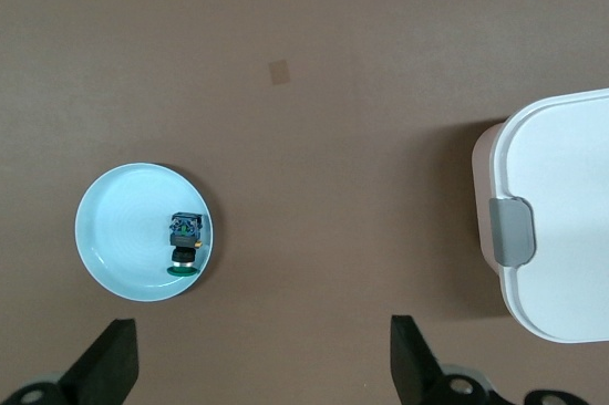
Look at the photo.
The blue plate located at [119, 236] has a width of 18.3 cm.
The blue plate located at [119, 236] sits 57.9 cm from the camera.
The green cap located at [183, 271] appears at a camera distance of 54.6 cm.
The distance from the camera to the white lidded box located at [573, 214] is 39.1 cm.
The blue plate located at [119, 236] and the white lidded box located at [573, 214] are 53.1 cm apart.
